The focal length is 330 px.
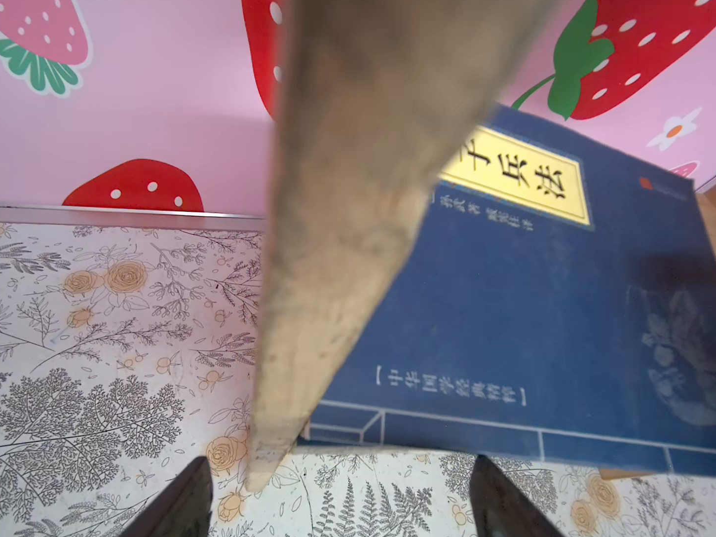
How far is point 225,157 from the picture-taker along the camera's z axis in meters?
0.39

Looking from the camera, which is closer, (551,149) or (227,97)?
(551,149)

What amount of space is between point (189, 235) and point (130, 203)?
0.289 feet

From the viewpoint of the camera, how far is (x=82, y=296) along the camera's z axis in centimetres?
32.2

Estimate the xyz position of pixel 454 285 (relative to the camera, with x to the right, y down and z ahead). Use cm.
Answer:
(3.3, 0.6, 11.5)

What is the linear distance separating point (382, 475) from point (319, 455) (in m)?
0.06

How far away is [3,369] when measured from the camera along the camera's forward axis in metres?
0.27

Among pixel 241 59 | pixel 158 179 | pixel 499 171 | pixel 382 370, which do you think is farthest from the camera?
pixel 158 179

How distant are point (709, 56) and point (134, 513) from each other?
29.07 inches

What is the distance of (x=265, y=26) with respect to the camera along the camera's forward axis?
0.30 metres

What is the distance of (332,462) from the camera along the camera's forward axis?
0.999 ft

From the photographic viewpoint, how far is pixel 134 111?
0.33m

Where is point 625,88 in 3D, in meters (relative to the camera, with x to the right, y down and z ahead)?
(0.327, -0.205, 0.433)

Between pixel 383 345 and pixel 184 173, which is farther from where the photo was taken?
pixel 184 173

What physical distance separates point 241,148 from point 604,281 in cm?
36.4

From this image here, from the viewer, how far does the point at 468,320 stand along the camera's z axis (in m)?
0.11

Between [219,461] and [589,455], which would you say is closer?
[589,455]

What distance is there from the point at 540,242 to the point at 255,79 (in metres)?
0.31

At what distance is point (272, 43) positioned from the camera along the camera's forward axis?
31.2cm

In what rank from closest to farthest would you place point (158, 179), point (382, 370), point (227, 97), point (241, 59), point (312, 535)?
point (382, 370), point (312, 535), point (241, 59), point (227, 97), point (158, 179)

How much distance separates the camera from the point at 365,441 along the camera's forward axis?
87mm

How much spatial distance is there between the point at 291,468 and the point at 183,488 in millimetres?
249

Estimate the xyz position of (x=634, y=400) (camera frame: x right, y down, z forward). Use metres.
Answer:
(0.099, 0.044, 0.121)
